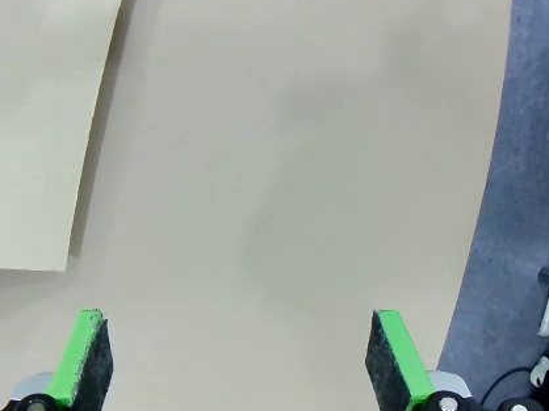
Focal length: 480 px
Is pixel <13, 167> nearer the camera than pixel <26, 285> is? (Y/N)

Y.

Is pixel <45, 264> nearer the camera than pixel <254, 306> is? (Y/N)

Y.

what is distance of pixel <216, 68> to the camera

About 366 mm.

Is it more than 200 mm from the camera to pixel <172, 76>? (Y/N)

Y.

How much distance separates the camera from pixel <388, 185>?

About 389 mm.

